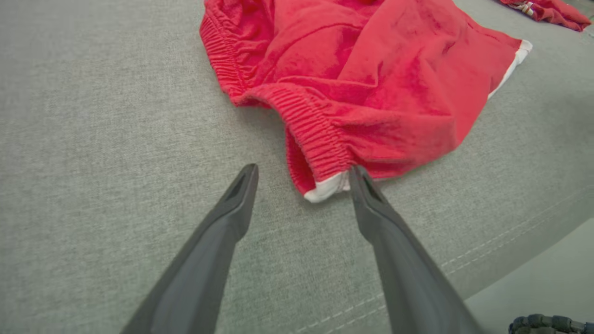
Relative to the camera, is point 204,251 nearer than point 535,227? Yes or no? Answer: Yes.
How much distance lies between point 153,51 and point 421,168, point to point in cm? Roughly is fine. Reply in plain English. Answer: 21 cm or so.
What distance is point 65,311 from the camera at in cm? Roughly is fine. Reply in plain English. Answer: I'd say 9 cm.
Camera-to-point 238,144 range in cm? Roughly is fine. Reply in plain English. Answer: I'd say 13 cm.
